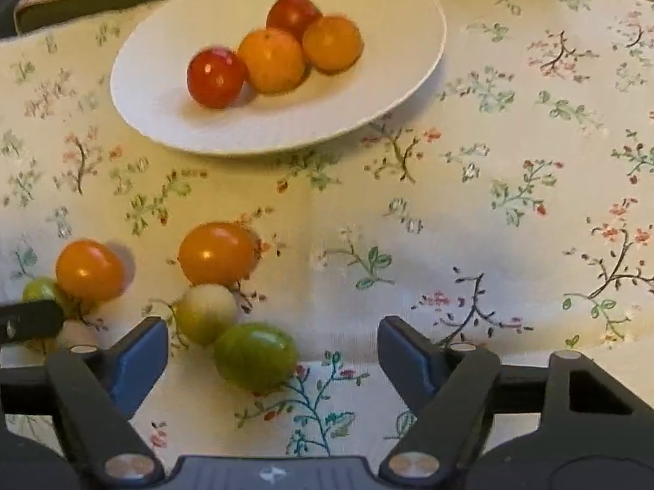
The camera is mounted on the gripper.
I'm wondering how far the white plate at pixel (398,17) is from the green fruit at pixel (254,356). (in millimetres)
223
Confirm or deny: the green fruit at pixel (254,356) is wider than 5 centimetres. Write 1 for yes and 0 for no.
0
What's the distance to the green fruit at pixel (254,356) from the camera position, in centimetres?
18.5
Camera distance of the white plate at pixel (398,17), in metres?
0.282
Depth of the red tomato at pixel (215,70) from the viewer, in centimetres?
26.6
